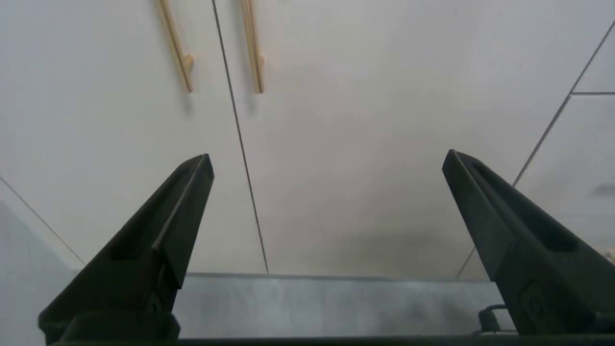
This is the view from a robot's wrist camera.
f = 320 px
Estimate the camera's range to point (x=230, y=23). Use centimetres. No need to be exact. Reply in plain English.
Relative to the camera, point (x=230, y=23) sits at a depth of 32 centimetres.
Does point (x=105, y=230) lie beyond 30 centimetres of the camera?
yes
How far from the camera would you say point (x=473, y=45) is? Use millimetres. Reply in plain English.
Measured from the camera, point (x=473, y=45) is 329 millimetres away.
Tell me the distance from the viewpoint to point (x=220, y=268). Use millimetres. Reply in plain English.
Measured from the camera, point (x=220, y=268) is 681 millimetres away.
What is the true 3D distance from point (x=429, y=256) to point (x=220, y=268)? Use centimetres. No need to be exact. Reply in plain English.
Point (x=220, y=268) lies at a distance from point (x=429, y=256) of about 44 centimetres.
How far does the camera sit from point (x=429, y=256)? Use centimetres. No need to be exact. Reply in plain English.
The range from the camera to point (x=429, y=256) is 63 centimetres.
